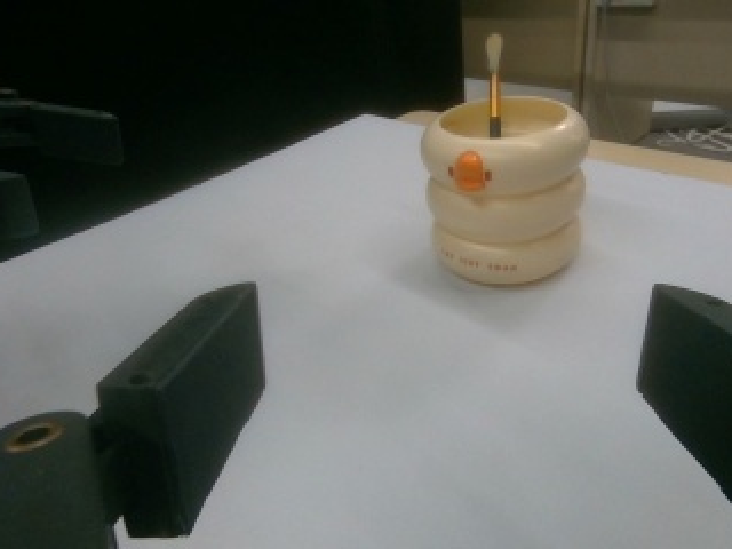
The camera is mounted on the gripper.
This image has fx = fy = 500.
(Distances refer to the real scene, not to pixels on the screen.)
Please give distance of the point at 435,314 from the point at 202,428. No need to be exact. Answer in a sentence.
As the crow flies, the point at 435,314 to the point at 202,428 is 250 mm.
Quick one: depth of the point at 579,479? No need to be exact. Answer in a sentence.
Looking through the camera, the point at 579,479 is about 208 mm away.
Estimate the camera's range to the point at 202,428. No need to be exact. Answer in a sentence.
The range from the camera to the point at 202,428 is 73 mm.
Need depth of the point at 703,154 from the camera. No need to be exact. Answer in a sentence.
Measured from the camera, the point at 703,154 is 1944 mm away.
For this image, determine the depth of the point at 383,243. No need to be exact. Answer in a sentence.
The picture puts the point at 383,243 at a depth of 395 mm.
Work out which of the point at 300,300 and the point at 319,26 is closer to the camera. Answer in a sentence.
Checking the point at 300,300 against the point at 319,26, the one with less depth is the point at 300,300.
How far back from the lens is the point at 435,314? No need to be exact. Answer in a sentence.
The point at 435,314 has a depth from the camera of 313 mm.
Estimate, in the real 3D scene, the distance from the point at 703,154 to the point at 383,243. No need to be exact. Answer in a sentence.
Measured point to point, the point at 703,154 and the point at 383,243 are 2129 mm apart.
